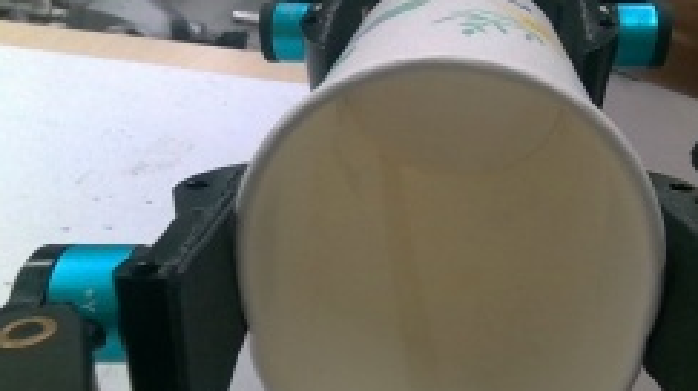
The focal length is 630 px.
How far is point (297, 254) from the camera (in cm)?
8.9
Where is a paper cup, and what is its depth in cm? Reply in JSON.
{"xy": [449, 228], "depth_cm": 8.7}
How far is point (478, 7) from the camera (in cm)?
10.0
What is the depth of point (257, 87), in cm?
47.8
